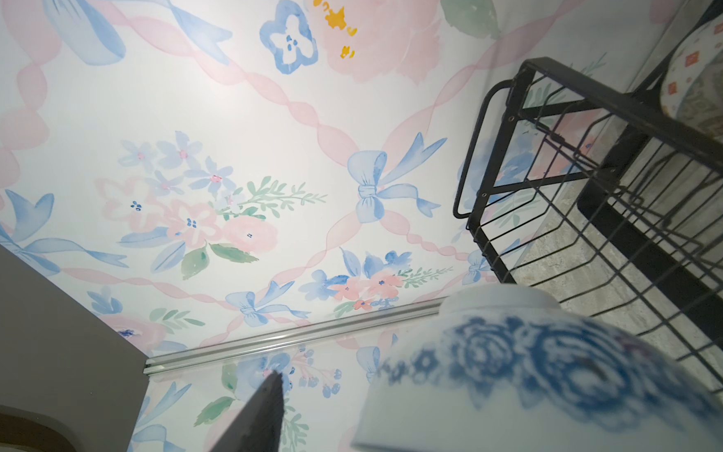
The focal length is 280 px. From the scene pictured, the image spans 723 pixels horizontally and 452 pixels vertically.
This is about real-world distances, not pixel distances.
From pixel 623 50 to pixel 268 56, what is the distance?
45.8 cm

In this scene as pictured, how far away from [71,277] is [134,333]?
200mm

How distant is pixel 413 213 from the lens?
0.521m

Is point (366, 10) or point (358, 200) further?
point (358, 200)

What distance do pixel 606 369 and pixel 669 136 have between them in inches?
6.77

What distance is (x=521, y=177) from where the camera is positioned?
508mm

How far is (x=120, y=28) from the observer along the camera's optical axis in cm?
26.7

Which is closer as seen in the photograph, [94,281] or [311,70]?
[311,70]

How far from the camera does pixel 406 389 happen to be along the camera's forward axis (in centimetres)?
7.8

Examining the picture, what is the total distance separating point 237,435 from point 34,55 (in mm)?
416

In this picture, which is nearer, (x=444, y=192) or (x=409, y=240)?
(x=444, y=192)

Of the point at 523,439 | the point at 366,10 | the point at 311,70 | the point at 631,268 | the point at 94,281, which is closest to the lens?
the point at 523,439

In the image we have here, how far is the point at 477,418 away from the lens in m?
0.065

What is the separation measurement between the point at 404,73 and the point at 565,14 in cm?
19.5

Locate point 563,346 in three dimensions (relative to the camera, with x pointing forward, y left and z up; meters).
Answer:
(0.069, -0.050, -0.028)

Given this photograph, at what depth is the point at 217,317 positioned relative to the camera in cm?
62.4

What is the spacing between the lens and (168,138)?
345mm

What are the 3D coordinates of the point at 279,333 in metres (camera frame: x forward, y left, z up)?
(0.706, 0.215, -0.264)

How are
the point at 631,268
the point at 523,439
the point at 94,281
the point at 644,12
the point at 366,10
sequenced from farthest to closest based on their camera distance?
the point at 94,281, the point at 631,268, the point at 644,12, the point at 366,10, the point at 523,439

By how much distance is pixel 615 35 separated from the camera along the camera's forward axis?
1.205 ft

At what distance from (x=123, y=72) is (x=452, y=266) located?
2.151 feet

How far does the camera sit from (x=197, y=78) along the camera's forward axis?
1.011 feet

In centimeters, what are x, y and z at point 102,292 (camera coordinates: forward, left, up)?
(50.1, 49.0, -11.8)
